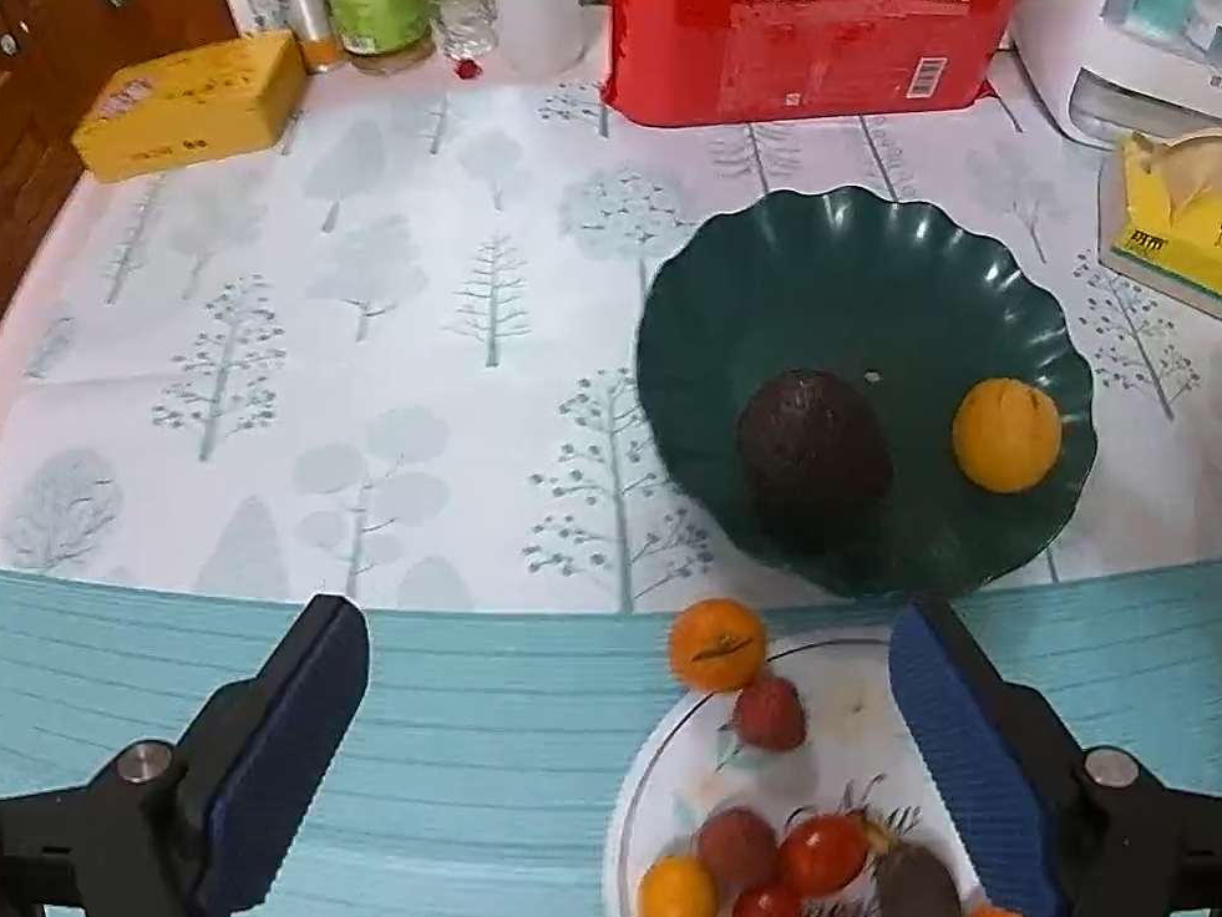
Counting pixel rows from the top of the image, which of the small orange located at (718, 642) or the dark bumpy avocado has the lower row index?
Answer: the dark bumpy avocado
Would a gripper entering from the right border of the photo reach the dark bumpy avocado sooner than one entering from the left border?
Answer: yes
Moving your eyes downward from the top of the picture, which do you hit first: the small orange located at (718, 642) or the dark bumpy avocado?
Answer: the dark bumpy avocado
